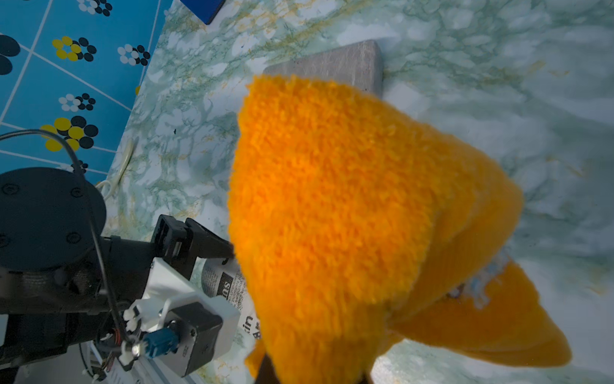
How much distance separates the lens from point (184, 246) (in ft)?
0.798

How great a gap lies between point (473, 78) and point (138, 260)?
35.2cm

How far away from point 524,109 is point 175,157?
0.498m

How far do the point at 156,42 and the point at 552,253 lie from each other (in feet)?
2.769

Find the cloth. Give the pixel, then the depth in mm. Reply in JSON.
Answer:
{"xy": [353, 209], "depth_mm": 56}

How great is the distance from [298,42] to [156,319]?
14.27 inches

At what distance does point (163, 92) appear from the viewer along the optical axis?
1.759 ft

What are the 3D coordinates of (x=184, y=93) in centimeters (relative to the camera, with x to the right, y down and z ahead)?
(-24.8, -18.7, 49.4)

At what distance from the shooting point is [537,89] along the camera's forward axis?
23.0 centimetres

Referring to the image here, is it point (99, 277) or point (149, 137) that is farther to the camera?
point (149, 137)

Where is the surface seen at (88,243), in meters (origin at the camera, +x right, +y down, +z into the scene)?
(-0.143, 0.031, 0.164)

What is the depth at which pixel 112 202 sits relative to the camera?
54.5 cm

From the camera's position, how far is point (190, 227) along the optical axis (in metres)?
0.251

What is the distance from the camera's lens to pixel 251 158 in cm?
6.3

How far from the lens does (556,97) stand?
0.733 feet

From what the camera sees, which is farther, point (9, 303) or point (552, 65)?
point (552, 65)

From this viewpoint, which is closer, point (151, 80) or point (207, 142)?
point (207, 142)

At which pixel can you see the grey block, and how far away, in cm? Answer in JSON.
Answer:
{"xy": [330, 61], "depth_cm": 29.5}

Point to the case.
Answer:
(226, 287)

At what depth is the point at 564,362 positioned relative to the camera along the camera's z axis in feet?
0.602
